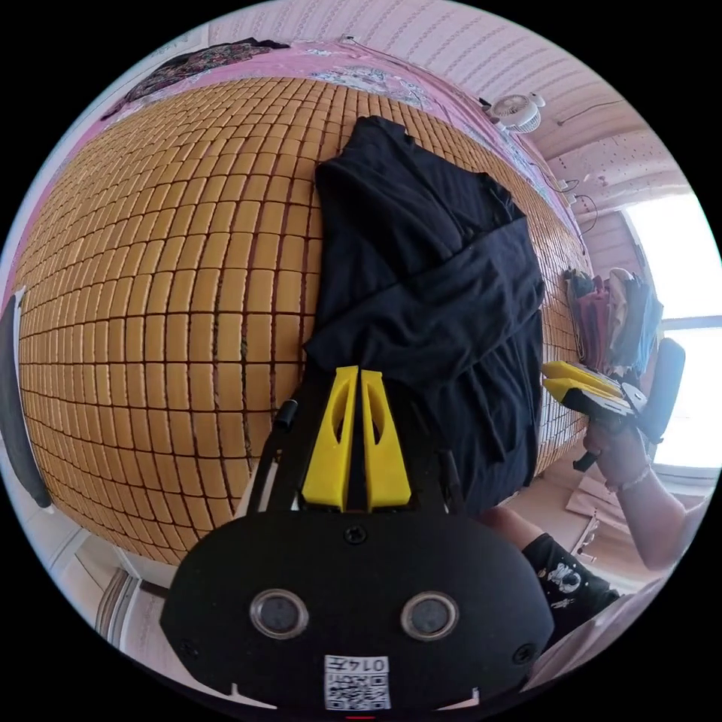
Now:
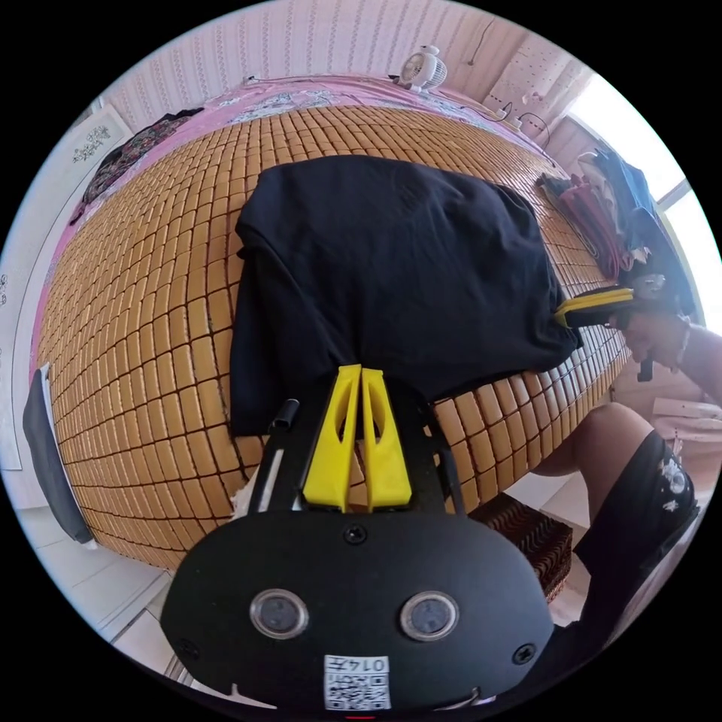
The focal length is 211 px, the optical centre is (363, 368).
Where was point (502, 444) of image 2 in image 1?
hidden
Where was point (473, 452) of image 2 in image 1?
hidden
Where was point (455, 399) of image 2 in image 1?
hidden
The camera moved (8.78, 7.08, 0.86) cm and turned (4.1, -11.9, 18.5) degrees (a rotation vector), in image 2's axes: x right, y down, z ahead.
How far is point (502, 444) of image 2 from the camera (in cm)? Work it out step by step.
Match in image 1: hidden, so can't triangulate
Depth by eye ≈ 19.7 cm
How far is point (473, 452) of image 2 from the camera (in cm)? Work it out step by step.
Match in image 1: hidden, so can't triangulate
Depth by eye ≈ 19.1 cm
